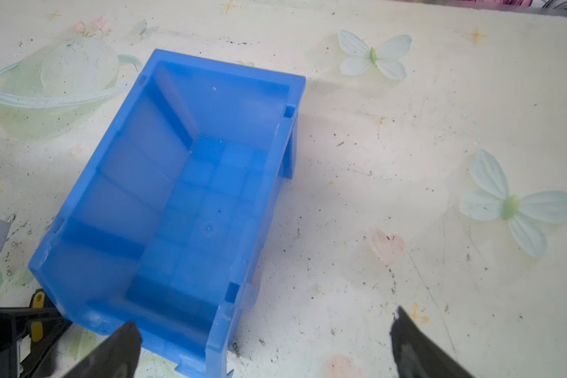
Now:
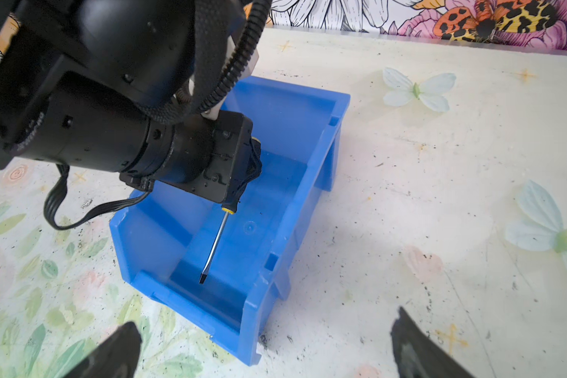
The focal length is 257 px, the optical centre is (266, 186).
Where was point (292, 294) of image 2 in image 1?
[261, 295]
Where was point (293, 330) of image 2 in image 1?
[264, 332]
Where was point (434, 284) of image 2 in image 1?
[398, 265]
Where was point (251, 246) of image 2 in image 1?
[212, 249]
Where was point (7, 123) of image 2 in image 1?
moved
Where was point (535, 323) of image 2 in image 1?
[486, 289]
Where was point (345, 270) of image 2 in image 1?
[312, 262]
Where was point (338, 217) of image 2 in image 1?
[302, 206]
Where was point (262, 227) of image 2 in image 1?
[222, 227]
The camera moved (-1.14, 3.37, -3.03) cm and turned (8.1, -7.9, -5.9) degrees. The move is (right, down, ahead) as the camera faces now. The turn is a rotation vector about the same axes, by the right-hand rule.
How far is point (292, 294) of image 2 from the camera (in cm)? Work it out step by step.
Match in image 1: (261, 295)
Lens distortion: small, but non-square pixels can throw off triangulation
Estimated depth ≈ 27.9 cm
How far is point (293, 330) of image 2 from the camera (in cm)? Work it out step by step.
Match in image 1: (264, 332)
Lens distortion: small, but non-square pixels can throw off triangulation
Estimated depth ≈ 26.3 cm
